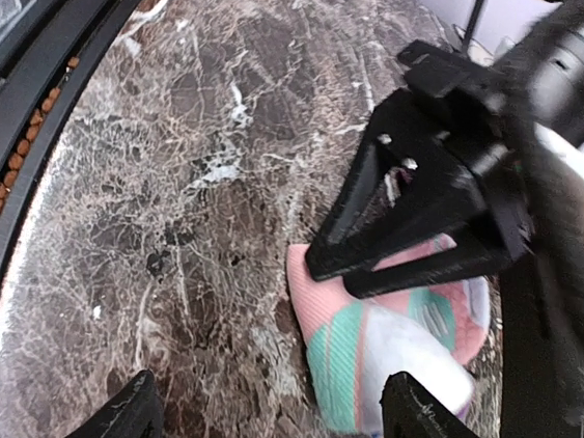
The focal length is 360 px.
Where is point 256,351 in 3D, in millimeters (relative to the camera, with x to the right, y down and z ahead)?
(-16, 61, 155)

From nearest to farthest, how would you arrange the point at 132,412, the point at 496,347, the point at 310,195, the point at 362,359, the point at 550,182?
1. the point at 132,412
2. the point at 550,182
3. the point at 362,359
4. the point at 310,195
5. the point at 496,347

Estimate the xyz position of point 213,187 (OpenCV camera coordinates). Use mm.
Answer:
(-39, -16, 172)

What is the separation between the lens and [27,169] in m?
0.124

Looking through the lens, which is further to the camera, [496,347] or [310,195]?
[496,347]

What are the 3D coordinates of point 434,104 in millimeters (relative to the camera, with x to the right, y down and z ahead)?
(50, -40, 114)

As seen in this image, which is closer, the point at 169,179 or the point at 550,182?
the point at 550,182

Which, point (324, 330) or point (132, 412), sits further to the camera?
point (324, 330)

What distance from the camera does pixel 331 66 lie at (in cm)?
26.1

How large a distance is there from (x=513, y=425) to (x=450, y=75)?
282 mm

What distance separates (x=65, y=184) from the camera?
0.132 metres

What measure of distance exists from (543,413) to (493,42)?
642mm

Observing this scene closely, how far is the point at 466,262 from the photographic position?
137 millimetres

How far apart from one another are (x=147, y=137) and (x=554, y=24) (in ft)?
0.646

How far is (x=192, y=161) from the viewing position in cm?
17.0

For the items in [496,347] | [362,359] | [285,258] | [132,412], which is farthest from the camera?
[496,347]

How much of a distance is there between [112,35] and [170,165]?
0.299 ft

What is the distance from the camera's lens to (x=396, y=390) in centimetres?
9.0

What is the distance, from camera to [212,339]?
0.146m

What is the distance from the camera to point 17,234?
0.376 ft

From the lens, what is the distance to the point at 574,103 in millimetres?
102

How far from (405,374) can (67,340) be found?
4.76 inches

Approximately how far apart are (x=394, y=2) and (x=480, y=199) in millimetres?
418
